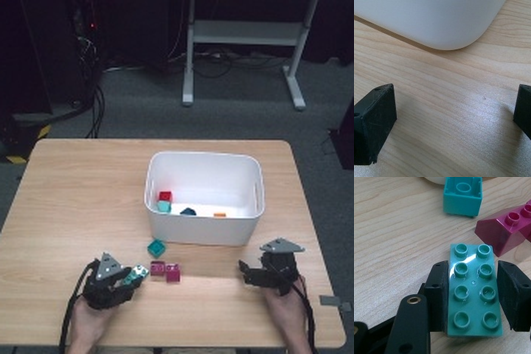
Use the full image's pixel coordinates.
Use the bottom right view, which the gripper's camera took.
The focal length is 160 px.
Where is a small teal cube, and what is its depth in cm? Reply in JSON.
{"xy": [461, 195], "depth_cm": 12.8}
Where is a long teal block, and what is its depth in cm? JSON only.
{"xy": [473, 287], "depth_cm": 9.0}
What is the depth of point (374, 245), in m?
0.124
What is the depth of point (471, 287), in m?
0.090
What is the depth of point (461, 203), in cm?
13.3
